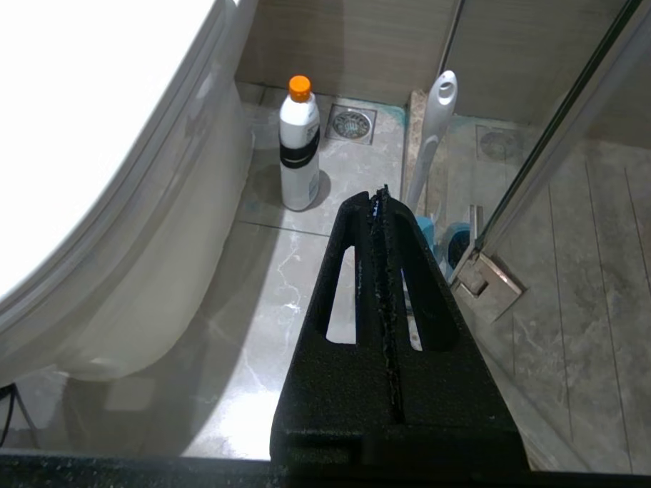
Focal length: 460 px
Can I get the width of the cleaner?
61 mm
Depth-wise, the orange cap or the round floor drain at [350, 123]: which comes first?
The orange cap
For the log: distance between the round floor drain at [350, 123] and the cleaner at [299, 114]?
314 mm
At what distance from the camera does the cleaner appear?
666 mm
